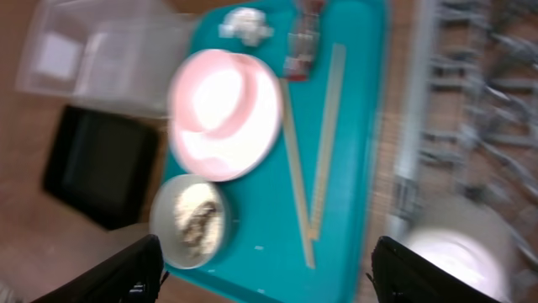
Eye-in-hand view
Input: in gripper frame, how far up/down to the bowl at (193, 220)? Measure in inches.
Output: 6.7 inches down
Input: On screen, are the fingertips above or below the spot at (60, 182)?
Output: below
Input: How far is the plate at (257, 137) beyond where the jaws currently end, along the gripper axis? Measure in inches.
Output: 10.6 inches
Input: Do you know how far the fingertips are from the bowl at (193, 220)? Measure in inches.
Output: 11.8 inches
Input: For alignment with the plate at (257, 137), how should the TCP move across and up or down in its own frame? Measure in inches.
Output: 0.5 inches left / 2.6 inches down
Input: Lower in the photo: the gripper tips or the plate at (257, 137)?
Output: the gripper tips
